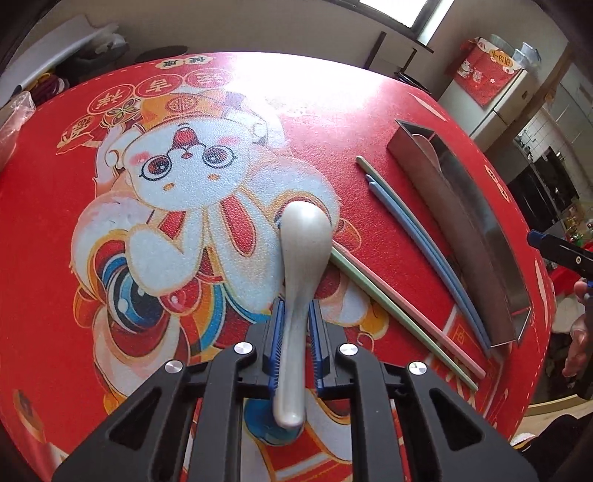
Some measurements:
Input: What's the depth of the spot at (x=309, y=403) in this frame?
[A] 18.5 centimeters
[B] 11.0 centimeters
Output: B
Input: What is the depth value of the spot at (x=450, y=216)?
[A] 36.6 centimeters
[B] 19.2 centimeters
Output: B
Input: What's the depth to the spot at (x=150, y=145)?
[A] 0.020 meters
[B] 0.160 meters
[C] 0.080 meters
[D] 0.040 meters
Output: B
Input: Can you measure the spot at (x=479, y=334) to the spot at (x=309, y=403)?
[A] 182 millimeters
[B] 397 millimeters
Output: A
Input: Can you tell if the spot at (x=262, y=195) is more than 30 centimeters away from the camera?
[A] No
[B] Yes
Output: A
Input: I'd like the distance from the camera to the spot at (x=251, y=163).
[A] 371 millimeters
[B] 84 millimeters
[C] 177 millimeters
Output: C
